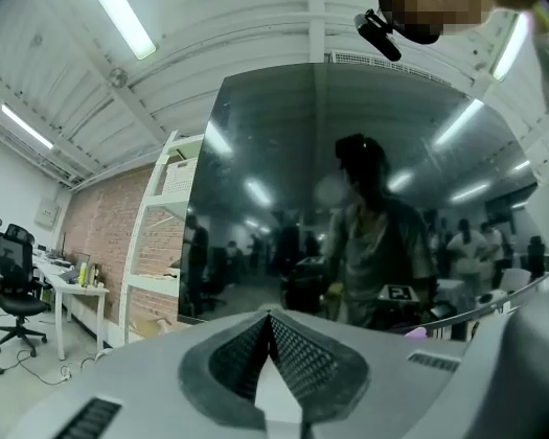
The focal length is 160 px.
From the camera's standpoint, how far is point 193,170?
70.6cm

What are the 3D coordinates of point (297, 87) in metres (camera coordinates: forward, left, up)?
(0.342, -0.062, 0.340)

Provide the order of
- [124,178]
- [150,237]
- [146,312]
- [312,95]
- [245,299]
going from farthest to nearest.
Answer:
[124,178] → [150,237] → [146,312] → [312,95] → [245,299]

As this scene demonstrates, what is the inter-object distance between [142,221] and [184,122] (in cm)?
176.6

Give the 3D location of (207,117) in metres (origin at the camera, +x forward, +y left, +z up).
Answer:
(1.705, 0.815, 1.294)

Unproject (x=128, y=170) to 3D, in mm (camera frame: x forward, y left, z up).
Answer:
(1904, 2317, 832)

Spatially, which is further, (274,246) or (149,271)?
(149,271)

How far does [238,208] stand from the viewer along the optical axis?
0.840 feet

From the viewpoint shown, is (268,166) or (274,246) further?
(268,166)

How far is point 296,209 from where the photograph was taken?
0.242 meters

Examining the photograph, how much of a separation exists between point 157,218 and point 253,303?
68.06 inches

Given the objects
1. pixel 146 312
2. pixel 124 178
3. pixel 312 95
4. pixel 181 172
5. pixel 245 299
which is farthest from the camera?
pixel 124 178

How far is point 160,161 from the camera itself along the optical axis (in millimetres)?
773

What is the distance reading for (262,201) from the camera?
25.4cm

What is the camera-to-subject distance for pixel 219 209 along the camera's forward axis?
26.0 cm

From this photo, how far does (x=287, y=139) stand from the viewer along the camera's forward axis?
0.284 metres

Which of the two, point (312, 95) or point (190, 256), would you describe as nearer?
point (190, 256)

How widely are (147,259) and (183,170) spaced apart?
1.163 metres

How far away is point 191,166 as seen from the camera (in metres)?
0.714

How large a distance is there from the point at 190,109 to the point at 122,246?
6.024ft

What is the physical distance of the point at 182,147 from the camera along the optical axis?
89.8 centimetres

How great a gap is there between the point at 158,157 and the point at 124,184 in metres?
0.736

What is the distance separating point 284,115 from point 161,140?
230.0 centimetres
